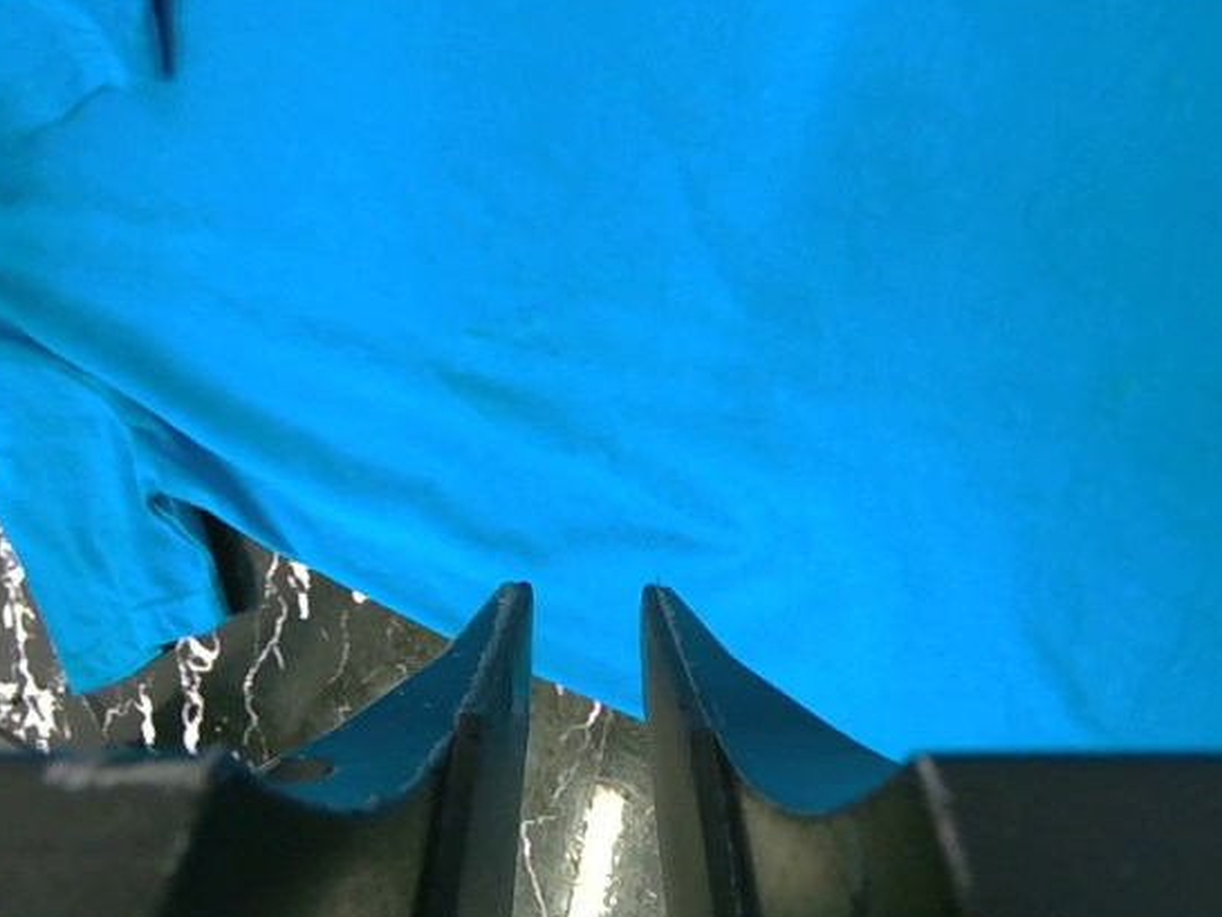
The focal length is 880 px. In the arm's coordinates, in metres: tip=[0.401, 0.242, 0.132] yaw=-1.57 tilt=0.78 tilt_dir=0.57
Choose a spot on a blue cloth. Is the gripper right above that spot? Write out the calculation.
Blue cloth: at (837, 290)
Where the gripper would land: (782, 471)
Error right in the picture ≈ 0.013 m
Error up in the picture ≈ 0.050 m
Picture right, in the arm's axes = (cos(yaw), sin(yaw)) = (cos(-1.57), sin(-1.57)) = (0.001, -1.000)
Picture up, in the arm's axes = (-sin(yaw), cos(yaw)) = (1.000, 0.001)
Move = error right × picture right + error up × picture up = 0.013 × (0.001, -1.000) + 0.050 × (1.000, 0.001) = (0.050, -0.013) m
Goal = tip + move = (0.401, 0.242) + (0.050, -0.013) = (0.451, 0.229) m
Length of the move = √(0.050² + (-0.013)²) = 0.052 m
Lined up (within 0.02 m)? 0.052 ≥ 0.02, so no
